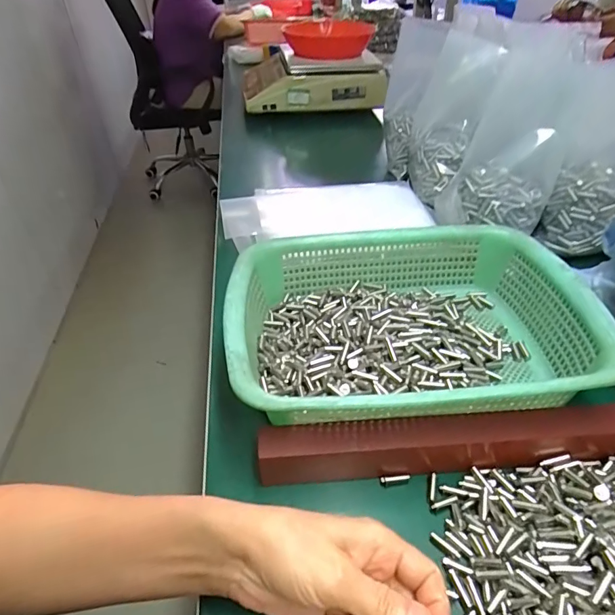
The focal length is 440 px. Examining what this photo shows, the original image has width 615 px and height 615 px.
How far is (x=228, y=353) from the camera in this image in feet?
1.06

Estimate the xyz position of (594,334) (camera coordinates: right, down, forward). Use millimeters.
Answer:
(221, 21, 340)

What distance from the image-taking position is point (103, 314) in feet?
5.34

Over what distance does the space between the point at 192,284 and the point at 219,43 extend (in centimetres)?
99.8

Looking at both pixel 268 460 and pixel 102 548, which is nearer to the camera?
pixel 102 548

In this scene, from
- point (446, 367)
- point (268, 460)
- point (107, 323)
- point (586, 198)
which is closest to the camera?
point (268, 460)

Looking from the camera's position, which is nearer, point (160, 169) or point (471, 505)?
point (471, 505)

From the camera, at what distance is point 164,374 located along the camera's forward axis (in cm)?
152.2

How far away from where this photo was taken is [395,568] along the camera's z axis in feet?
0.78

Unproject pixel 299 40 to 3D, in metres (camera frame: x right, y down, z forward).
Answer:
(-0.018, -0.570, 0.939)

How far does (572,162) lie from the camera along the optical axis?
21.27 inches

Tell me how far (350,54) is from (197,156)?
1.76m

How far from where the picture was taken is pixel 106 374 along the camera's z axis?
155.4cm

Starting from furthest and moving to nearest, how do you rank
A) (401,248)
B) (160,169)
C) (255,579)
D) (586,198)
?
(160,169) → (586,198) → (401,248) → (255,579)

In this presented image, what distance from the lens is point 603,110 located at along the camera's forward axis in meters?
0.49

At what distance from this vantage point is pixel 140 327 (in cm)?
158.5

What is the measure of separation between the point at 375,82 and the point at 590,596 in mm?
961

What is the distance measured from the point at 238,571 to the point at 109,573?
8.0 cm

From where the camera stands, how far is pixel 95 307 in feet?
5.43

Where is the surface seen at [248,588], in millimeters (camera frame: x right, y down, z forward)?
(-31, 148, 232)

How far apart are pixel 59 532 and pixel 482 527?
0.862 feet

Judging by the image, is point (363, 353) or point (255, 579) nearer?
point (255, 579)

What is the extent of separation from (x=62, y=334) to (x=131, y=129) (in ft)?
3.99
